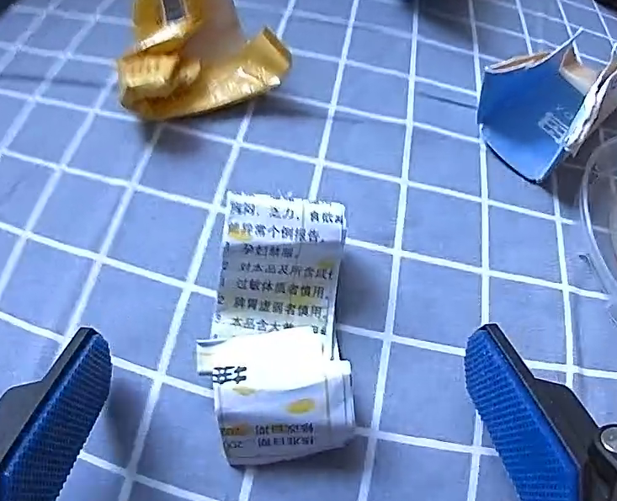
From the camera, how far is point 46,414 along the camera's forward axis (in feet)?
0.26

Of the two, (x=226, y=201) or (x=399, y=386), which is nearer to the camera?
(x=399, y=386)

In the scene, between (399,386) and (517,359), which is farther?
(399,386)

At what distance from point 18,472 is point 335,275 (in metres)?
0.09

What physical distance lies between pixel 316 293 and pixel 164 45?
10.1 cm

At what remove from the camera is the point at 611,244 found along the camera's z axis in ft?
0.51

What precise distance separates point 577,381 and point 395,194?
7.9 centimetres

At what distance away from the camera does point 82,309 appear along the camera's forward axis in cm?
13.0

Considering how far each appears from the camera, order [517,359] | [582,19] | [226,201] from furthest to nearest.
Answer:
[582,19] → [226,201] → [517,359]

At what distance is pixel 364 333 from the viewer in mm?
134

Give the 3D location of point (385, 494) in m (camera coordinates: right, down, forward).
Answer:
(0.018, 0.058, 0.113)

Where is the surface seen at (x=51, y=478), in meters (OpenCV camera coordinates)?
(-0.045, 0.042, 0.078)

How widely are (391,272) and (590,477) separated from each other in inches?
3.29

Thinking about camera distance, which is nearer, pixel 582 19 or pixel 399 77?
pixel 399 77

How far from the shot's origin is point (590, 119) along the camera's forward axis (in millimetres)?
149

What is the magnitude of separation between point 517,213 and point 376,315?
0.06 meters

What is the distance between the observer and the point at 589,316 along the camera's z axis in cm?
14.1

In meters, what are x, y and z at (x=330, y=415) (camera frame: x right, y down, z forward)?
(0.005, 0.035, 0.106)

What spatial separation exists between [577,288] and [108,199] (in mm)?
146

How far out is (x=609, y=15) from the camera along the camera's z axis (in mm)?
235

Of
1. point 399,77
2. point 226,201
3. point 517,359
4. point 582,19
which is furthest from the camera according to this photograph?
point 582,19

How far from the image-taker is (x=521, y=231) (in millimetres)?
154

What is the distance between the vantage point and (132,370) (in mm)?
123
